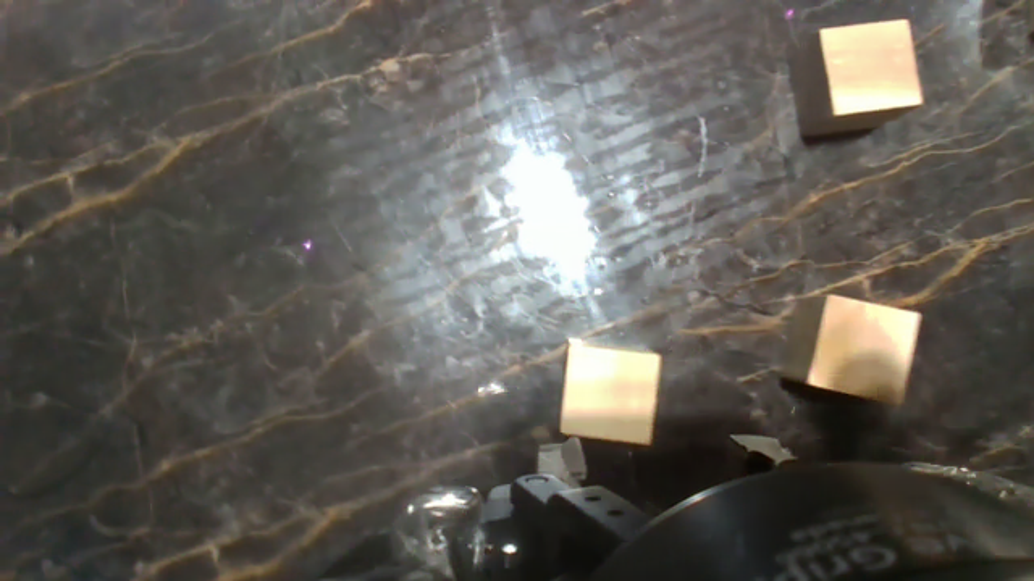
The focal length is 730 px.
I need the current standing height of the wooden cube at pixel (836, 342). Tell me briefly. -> Its top is 30 mm up.
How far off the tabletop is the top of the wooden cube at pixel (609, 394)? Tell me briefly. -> Its top is 31 mm up.
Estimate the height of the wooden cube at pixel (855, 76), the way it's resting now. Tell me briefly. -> It's 30 mm tall.
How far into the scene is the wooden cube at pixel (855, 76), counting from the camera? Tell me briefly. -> I'd estimate 243 mm.
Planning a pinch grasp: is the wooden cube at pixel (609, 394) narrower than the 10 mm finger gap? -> nope
